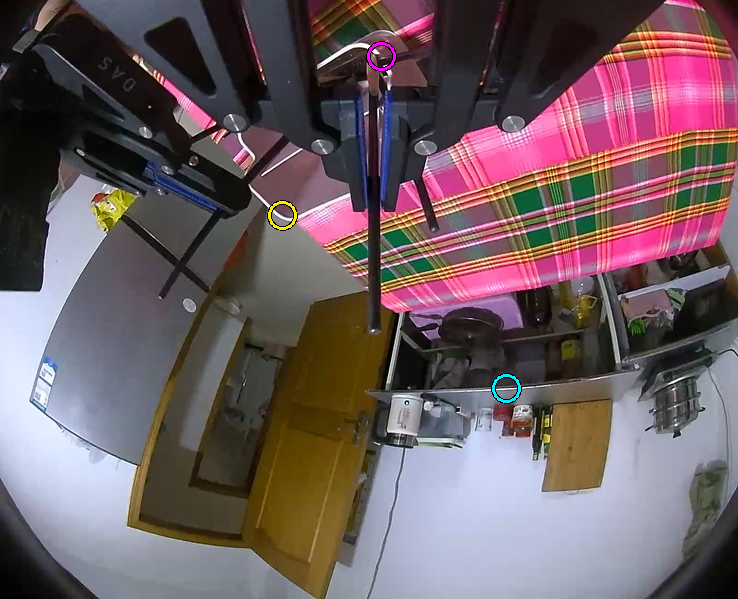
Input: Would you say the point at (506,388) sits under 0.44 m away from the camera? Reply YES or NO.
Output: NO
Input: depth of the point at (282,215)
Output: approx. 0.251 m
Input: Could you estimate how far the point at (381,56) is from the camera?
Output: approx. 0.148 m
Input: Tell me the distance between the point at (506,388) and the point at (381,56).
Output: approx. 1.083 m
